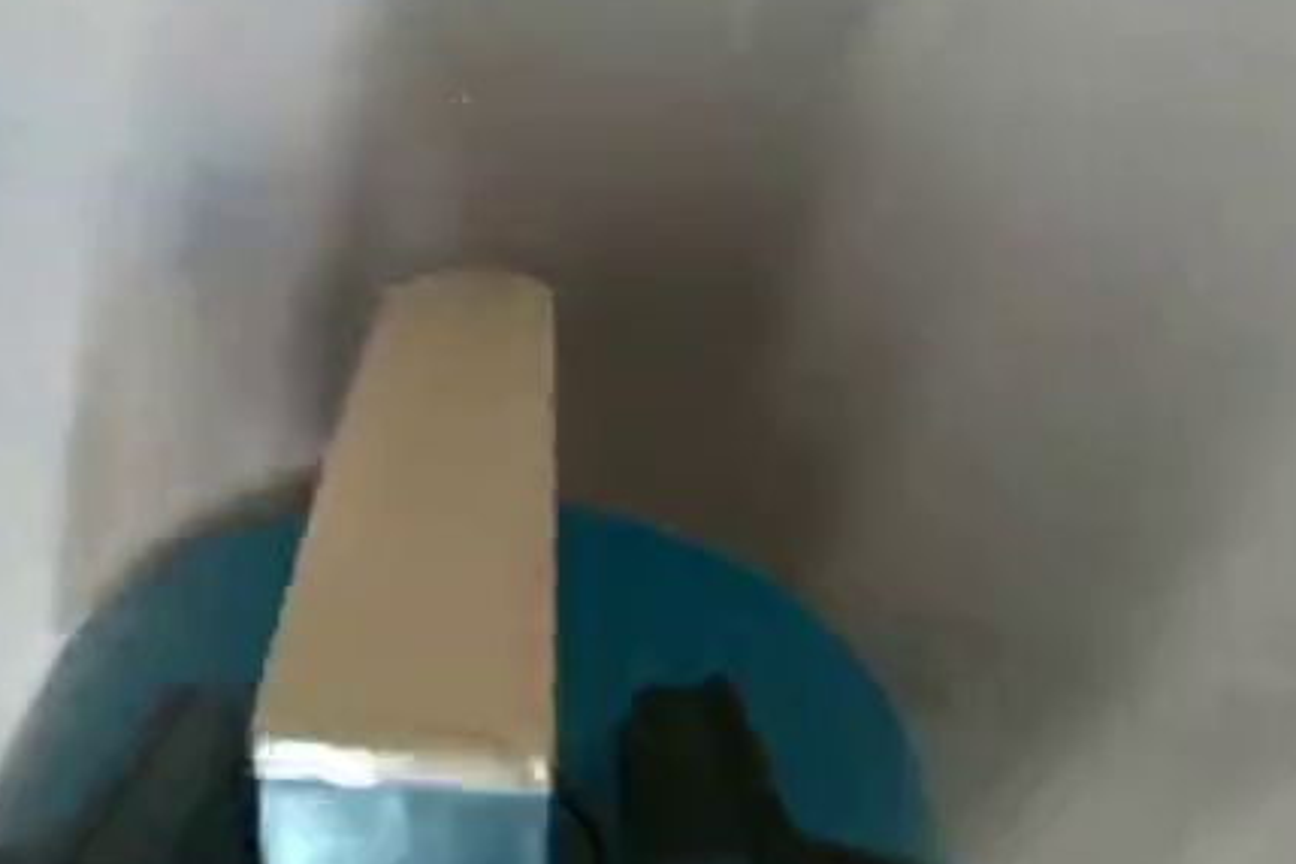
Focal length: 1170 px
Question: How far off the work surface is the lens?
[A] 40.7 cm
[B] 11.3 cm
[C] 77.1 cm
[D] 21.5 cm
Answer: D

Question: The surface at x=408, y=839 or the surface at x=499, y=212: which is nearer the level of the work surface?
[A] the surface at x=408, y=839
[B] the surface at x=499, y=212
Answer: B

